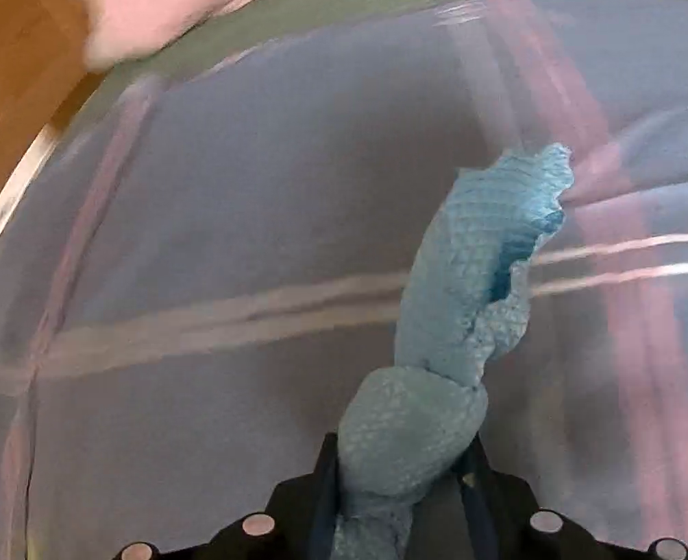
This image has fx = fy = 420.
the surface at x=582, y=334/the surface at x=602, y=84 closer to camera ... The surface at x=582, y=334.
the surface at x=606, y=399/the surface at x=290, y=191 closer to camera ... The surface at x=606, y=399.
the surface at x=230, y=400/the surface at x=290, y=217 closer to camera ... The surface at x=230, y=400.
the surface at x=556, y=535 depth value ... 2 inches.
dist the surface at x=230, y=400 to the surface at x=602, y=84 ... 9 inches.
